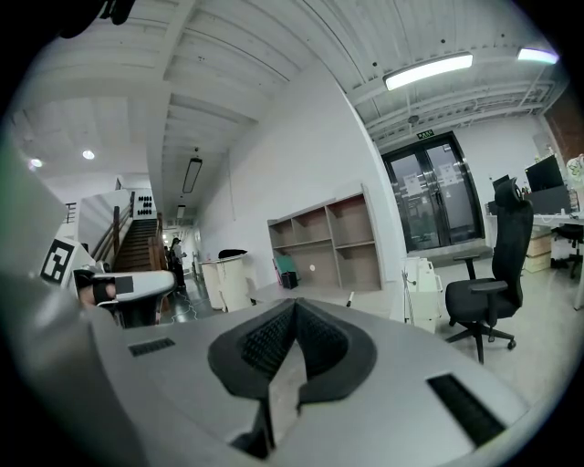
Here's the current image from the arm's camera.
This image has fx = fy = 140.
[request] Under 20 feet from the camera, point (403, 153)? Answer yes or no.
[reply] yes
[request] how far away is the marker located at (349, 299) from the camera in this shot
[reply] around 2.1 feet
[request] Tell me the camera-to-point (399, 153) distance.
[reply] around 8.2 feet
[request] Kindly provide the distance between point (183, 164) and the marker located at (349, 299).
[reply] around 10.6 feet
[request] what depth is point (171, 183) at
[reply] around 7.9 feet
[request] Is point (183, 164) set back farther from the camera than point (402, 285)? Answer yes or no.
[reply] yes
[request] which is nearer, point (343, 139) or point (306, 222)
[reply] point (343, 139)
